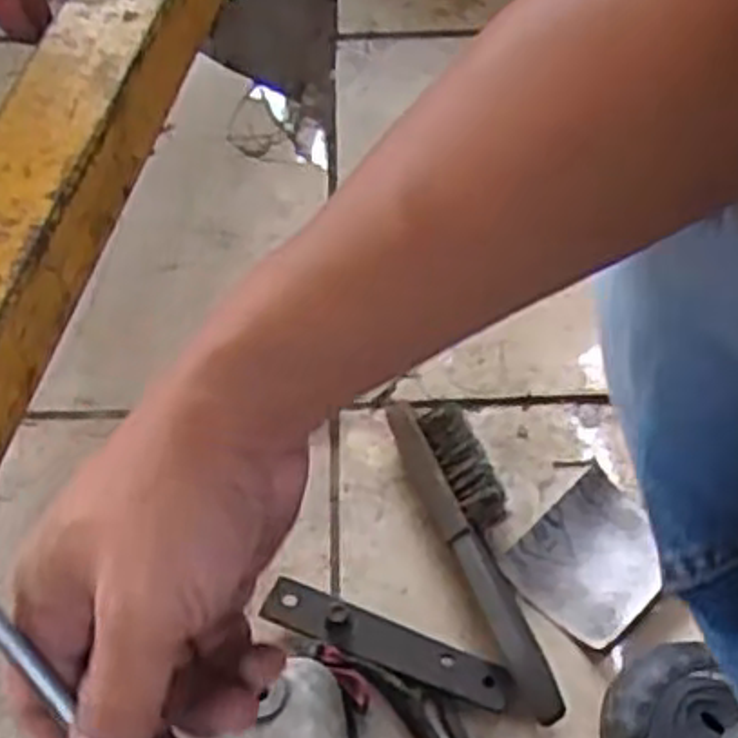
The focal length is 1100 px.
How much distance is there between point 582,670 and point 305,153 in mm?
490

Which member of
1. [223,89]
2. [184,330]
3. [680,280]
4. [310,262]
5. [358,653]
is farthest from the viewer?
[223,89]

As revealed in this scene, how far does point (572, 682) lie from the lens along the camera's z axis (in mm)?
667

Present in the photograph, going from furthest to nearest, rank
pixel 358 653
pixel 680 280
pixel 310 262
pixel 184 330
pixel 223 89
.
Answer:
pixel 223 89, pixel 184 330, pixel 358 653, pixel 680 280, pixel 310 262

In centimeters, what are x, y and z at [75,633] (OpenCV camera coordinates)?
(-8.8, 8.0, 33.5)

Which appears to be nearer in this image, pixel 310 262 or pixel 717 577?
pixel 310 262

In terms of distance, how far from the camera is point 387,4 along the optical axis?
1.037 metres

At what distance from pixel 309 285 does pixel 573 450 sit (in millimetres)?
488

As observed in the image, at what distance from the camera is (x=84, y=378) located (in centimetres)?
80.0

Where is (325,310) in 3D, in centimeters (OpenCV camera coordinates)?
(-1.2, -1.6, 31.1)

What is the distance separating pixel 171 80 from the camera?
790 millimetres

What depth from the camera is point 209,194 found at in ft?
2.929

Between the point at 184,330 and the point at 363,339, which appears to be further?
the point at 184,330

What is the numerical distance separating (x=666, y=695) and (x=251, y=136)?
0.572 metres

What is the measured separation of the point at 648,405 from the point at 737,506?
0.047 metres

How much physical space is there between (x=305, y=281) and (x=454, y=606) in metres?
0.439

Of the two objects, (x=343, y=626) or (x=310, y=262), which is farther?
(x=343, y=626)

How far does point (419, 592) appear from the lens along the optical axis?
70.8cm

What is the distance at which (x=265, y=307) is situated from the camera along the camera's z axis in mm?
310

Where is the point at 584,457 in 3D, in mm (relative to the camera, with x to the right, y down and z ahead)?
(150, 62, 759)

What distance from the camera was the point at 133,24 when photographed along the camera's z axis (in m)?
0.761

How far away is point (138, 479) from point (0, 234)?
0.383 metres

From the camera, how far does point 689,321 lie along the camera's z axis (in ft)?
1.173
